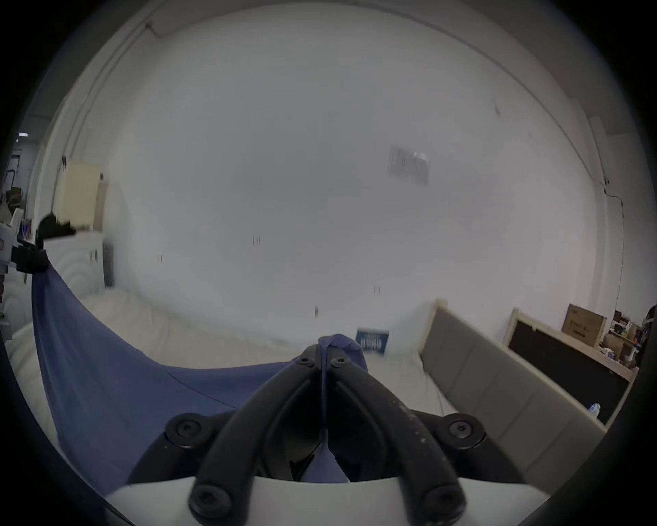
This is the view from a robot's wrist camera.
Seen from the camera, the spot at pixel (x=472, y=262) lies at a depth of 92.4 centimeters.
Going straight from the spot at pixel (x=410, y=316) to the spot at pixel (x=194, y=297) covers 117.9 centimeters.
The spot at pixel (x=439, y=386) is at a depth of 61.7 centimeters.
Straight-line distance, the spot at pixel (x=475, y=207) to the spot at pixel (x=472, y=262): 32.1 centimeters.
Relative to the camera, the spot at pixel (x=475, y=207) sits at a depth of 88.1 centimeters.
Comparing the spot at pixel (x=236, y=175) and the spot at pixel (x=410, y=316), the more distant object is the spot at pixel (x=410, y=316).
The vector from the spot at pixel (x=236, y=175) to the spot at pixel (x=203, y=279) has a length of 56.4 centimeters.
